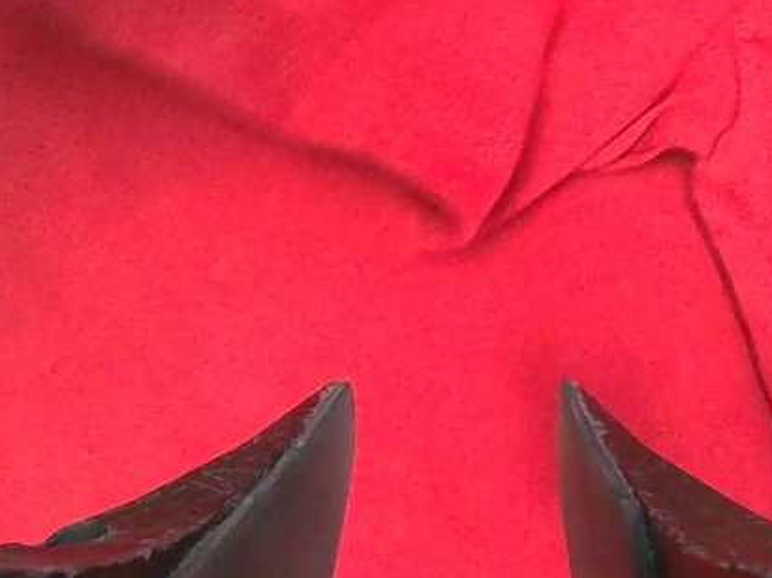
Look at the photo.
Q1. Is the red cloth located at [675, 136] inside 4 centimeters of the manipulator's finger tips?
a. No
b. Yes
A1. a

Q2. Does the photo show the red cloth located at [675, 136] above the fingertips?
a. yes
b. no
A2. a

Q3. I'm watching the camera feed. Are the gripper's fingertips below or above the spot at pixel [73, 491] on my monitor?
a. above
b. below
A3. a

